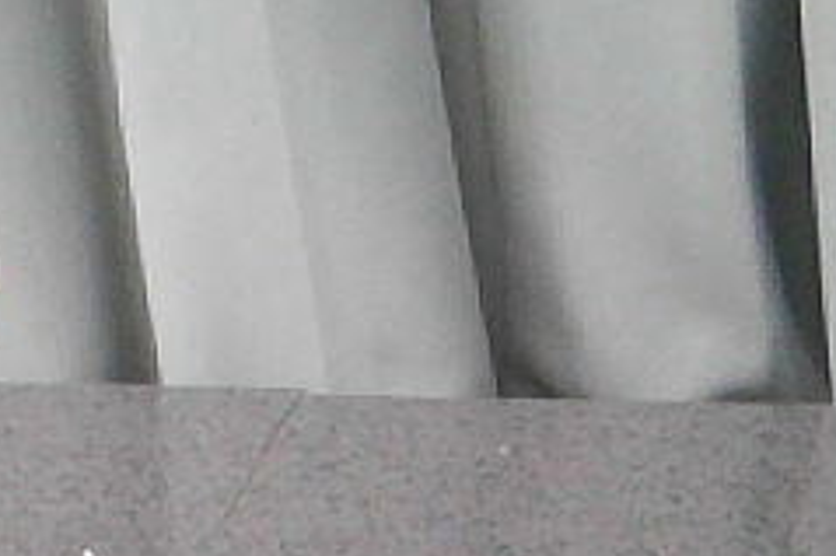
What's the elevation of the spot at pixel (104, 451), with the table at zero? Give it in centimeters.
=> Its height is 0.0 cm.
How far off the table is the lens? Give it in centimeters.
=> It's 24.0 cm up.
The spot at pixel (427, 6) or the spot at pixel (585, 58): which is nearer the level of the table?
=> It's the spot at pixel (585, 58).
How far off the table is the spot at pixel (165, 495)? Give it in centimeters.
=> It's 0.0 cm up.
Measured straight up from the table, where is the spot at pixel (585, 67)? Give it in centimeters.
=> It's 10.8 cm up.
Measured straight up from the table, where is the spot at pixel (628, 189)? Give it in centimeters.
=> Its height is 6.3 cm.
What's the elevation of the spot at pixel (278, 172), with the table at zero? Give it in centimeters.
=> Its height is 8.2 cm.
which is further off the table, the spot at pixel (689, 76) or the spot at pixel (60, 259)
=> The spot at pixel (689, 76) is higher.
